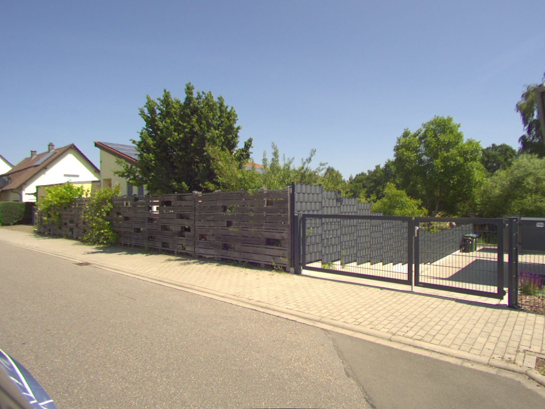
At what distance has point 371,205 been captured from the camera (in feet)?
35.2

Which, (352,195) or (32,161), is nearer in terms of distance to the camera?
(352,195)

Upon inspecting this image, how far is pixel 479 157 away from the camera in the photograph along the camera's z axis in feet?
102

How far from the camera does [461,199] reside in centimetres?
3349

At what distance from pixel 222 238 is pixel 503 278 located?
40.8 feet

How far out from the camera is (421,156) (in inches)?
1402

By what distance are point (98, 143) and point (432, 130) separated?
2942 centimetres

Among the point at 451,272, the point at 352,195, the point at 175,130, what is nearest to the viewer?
the point at 352,195

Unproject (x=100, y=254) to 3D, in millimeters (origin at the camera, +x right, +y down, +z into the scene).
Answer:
(-5567, 1582, 11314)

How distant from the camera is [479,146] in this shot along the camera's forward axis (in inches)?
1194

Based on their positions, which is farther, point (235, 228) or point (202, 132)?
point (202, 132)

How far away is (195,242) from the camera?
393 inches

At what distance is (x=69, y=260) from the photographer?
10.4 metres

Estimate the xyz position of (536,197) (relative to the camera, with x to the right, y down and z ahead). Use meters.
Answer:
(20.21, -0.55, 25.14)

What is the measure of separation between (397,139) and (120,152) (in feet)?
87.7

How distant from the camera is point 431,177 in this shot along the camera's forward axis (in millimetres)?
30708

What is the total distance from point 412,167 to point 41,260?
1195 inches

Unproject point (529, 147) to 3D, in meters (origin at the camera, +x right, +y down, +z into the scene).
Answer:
(28.24, -6.13, 36.01)

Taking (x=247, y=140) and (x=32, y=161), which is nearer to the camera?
(x=247, y=140)

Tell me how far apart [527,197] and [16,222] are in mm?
40406

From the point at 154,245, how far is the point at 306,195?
19.8 feet

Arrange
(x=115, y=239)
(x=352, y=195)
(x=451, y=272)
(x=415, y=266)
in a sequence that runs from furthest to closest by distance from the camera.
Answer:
(x=451, y=272)
(x=415, y=266)
(x=115, y=239)
(x=352, y=195)

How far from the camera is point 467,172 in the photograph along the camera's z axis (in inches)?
1205
